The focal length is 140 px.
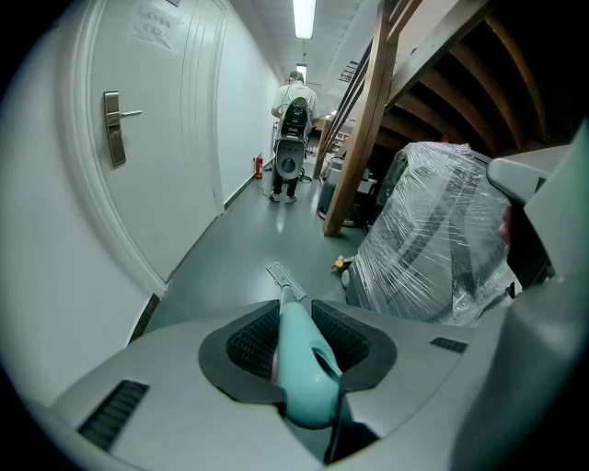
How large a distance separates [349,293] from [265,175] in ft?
10.114

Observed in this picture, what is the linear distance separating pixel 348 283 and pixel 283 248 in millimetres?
707

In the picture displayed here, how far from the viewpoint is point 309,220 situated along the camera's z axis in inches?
75.42

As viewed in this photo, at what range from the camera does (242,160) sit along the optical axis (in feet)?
6.701

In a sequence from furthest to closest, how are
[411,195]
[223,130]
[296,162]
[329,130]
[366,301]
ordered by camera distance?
[329,130] → [296,162] → [223,130] → [366,301] → [411,195]

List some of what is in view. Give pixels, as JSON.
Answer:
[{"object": "teal handle", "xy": [303, 363]}]

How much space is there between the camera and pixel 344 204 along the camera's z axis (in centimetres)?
139.5

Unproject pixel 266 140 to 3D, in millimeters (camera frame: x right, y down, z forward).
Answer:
(-704, -2353, 3055)

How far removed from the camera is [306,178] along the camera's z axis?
3.381 metres

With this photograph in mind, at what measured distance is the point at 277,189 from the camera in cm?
210.8

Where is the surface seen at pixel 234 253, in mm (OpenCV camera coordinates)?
(-583, 187, 1272)

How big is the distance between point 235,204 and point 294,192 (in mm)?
930

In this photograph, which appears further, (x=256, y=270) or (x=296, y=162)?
(x=296, y=162)

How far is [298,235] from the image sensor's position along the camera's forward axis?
1635 millimetres

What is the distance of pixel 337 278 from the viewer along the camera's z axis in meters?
1.237

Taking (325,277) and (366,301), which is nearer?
(366,301)

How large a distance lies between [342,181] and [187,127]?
143.2cm

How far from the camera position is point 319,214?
6.586ft
